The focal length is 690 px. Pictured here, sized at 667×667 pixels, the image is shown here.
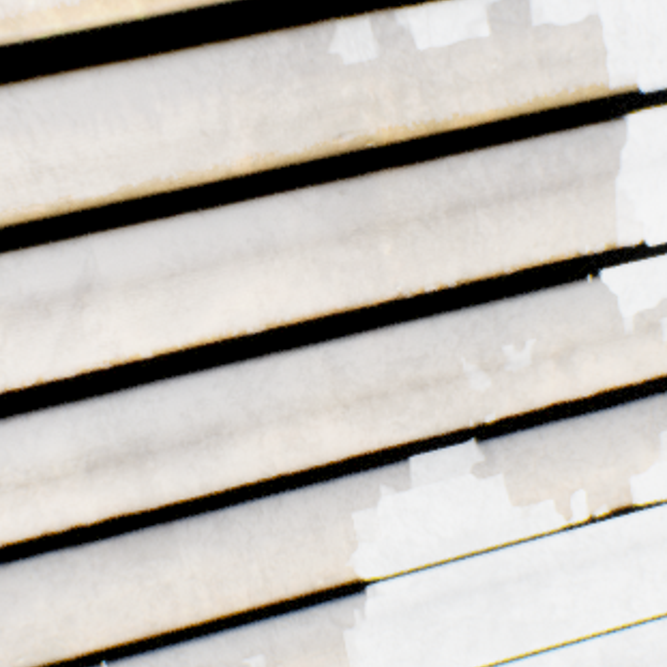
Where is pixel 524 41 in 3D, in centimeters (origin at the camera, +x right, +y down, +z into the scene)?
(26, -41, 96)

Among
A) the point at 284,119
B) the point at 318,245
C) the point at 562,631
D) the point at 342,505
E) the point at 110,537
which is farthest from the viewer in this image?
the point at 562,631

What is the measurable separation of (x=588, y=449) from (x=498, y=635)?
1.25ft

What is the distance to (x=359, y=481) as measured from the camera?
1.13 metres

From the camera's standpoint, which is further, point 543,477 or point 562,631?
point 562,631

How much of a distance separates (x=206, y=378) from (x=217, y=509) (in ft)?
0.73

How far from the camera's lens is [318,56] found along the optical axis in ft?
2.97

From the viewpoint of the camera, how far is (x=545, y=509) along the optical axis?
4.01 ft

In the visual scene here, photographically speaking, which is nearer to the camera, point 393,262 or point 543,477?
point 393,262

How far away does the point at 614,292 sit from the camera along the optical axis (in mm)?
1115

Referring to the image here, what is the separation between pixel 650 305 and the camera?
1.14 metres

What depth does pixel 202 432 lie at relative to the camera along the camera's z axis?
1042 mm

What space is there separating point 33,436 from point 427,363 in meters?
0.60

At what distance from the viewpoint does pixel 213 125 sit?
904mm

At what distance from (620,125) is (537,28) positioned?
20 cm

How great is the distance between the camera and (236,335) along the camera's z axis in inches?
39.6

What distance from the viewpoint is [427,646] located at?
1263 mm

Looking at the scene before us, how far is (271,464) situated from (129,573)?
286 mm

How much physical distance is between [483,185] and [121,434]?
2.14ft

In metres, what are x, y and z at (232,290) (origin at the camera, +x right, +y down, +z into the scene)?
(-0.15, -0.06, 0.98)

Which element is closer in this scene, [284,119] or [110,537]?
[284,119]

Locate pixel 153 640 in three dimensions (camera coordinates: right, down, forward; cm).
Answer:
(-30, 50, 114)

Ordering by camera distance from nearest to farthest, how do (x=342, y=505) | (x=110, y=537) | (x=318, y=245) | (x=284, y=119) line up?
(x=284, y=119)
(x=318, y=245)
(x=110, y=537)
(x=342, y=505)
